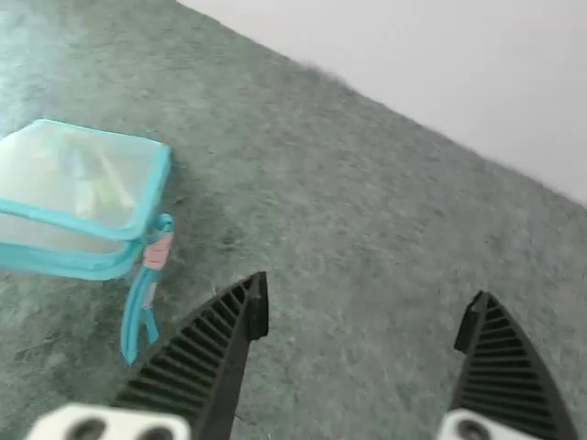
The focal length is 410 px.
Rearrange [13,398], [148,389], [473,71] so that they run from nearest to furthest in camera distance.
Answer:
[148,389] < [13,398] < [473,71]

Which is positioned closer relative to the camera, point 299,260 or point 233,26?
point 299,260

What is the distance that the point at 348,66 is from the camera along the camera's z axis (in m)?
0.484

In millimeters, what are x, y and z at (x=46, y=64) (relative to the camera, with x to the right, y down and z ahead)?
(-286, -175, 463)

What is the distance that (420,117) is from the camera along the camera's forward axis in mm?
497

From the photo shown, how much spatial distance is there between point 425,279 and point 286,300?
0.440 ft

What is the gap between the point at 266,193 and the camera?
413 mm

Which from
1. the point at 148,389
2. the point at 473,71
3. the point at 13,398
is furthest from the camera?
the point at 473,71

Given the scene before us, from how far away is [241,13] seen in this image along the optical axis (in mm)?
494

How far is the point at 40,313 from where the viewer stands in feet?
1.122

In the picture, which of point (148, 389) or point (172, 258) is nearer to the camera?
point (148, 389)

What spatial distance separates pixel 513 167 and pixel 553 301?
0.543 feet

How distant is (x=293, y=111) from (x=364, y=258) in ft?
0.615

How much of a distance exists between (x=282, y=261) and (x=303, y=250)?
23 mm

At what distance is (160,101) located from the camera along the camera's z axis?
45.4 centimetres

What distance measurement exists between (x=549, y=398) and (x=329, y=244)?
31.8 cm

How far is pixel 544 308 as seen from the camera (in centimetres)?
40.0

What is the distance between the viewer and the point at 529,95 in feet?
1.457

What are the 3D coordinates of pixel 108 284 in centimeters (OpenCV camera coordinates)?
(-16.6, 5.5, 35.8)

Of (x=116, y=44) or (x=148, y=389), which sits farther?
(x=116, y=44)

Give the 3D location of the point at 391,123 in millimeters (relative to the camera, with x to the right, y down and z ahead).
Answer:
(103, -112, 475)

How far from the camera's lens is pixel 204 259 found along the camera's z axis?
376 millimetres

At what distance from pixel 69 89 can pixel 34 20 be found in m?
0.129
